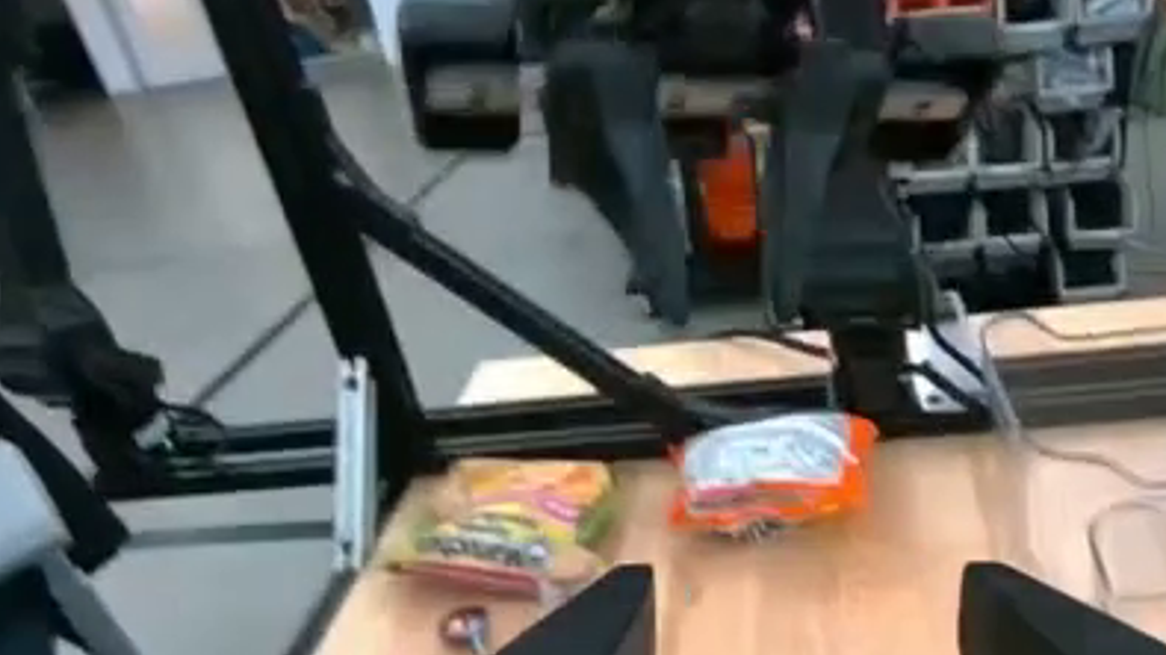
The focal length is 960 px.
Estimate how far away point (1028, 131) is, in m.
2.140
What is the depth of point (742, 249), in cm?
285.4
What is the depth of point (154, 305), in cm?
348.7
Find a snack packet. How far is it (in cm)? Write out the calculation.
Pixel: (771, 470)
Opposite edges: (681, 491), (869, 454)
Span in the image = √((869 − 681)² + (491 − 454)²) = 192 px
True span ≈ 12.9 cm
Distance from the camera = focal length × true span ÷ span in the image = 960 × 12.9 ÷ 192 = 64.5 cm
